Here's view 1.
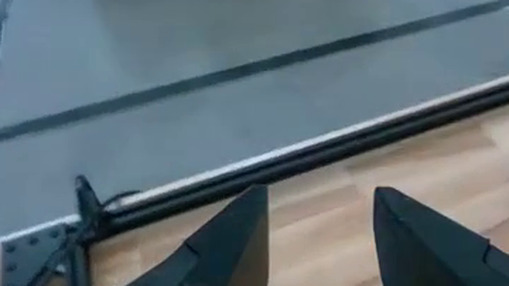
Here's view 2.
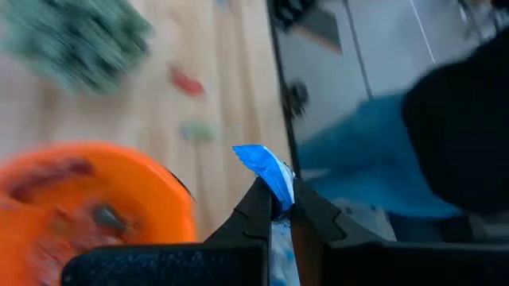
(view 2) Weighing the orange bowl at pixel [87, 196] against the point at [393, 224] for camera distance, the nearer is the orange bowl at pixel [87, 196].
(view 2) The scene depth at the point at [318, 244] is six centimetres.
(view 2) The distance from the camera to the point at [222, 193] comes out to forty centimetres.
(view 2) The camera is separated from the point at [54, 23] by twenty-four centimetres.
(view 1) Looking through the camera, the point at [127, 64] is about one hundred ninety-eight centimetres away.
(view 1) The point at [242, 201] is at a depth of ten centimetres.
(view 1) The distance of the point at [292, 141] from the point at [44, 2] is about one hundred fifty-seven centimetres.
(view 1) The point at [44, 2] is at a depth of two hundred thirty-five centimetres.
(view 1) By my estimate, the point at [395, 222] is nine centimetres from the camera.
